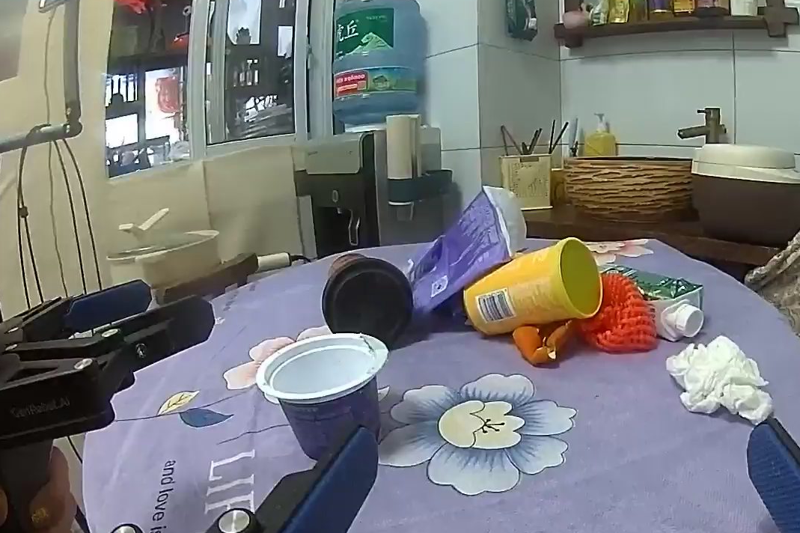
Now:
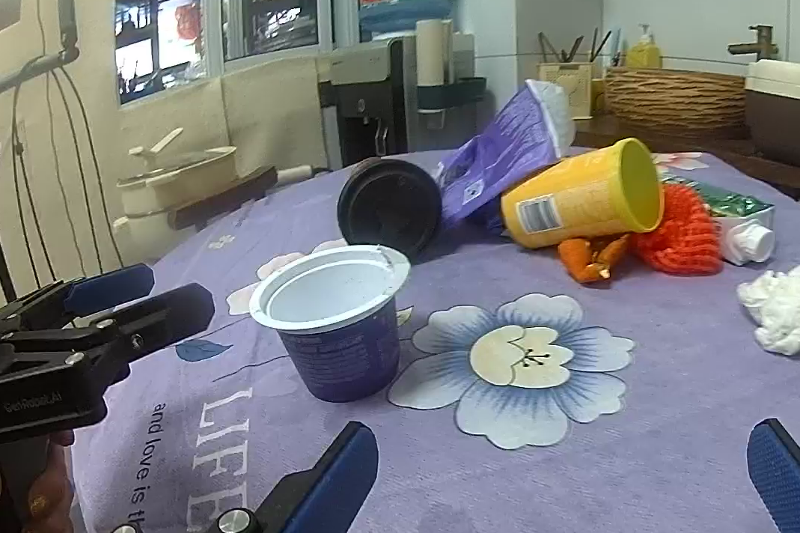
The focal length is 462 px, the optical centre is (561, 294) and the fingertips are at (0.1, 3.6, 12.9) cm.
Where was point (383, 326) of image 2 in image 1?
[367, 401]
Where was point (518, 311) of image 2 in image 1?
[478, 388]
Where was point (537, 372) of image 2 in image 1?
[494, 437]
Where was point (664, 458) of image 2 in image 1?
[595, 499]
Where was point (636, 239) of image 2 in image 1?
[579, 324]
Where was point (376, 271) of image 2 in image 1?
[360, 355]
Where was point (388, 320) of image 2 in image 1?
[371, 395]
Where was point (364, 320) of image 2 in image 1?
[352, 394]
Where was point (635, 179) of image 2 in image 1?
[575, 274]
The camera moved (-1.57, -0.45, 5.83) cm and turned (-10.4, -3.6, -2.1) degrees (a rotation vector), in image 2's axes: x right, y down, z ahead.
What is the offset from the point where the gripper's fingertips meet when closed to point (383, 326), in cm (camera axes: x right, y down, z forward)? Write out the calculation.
Match in image 1: (367, 401)
Lens distortion: too large to triangulate
Depth by eye: about 22.8 cm
Right of the camera: about -9.3 cm
Down from the camera: about 1.7 cm
From the fingertips = (right, down, depth) - fingertips = (-9.3, 1.7, 22.8) - (0.1, 3.6, 12.9) = (-9.4, -1.9, 9.9) cm
Between the fingers? no
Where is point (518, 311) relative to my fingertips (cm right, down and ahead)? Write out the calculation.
Match in image 1: (478, 388)
Lens distortion: too large to triangulate
Depth by eye: about 31.6 cm
Right of the camera = (x - centre x) * depth / focal length = (518 - 561) * 31.6 / 462 = -2.9 cm
Down from the camera = (y - centre y) * depth / focal length = (311 - 294) * 31.6 / 462 = 1.2 cm
From the fingertips = (right, down, depth) - fingertips = (-2.9, 1.2, 31.6) - (0.1, 3.6, 12.9) = (-3.0, -2.4, 18.7) cm
Between the fingers? no
